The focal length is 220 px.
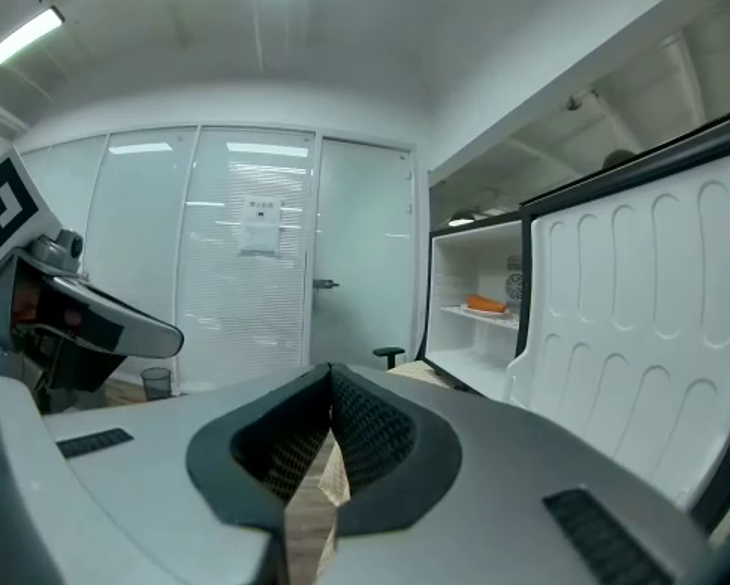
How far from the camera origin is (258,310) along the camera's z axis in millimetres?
1685

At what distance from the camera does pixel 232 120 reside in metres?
1.427

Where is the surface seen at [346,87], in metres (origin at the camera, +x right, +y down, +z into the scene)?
(-0.125, -1.991, 1.682)

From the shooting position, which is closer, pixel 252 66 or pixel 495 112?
pixel 495 112

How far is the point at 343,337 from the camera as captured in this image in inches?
76.43

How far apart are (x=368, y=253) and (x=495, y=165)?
2.409m

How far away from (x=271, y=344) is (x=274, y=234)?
0.898 meters

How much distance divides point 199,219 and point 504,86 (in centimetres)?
249.7

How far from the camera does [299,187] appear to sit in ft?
5.534

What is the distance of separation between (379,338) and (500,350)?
136.5 cm

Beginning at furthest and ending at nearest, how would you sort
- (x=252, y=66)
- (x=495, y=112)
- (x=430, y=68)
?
(x=430, y=68) → (x=252, y=66) → (x=495, y=112)

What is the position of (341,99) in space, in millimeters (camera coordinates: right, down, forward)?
(-172, -1824, 1686)

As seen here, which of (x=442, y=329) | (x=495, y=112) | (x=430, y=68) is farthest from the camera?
(x=430, y=68)

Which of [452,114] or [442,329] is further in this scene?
[452,114]

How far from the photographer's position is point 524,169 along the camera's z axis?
8.780 feet

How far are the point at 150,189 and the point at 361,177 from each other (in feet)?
6.261

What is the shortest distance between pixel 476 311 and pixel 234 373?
5.977 ft

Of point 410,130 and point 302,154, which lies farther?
point 410,130

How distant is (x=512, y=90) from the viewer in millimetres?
1015

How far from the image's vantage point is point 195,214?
1.452 metres

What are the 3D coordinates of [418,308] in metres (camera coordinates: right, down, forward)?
(0.466, 0.148, 2.013)

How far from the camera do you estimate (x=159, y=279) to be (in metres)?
1.416

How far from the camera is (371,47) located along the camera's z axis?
1.699 metres
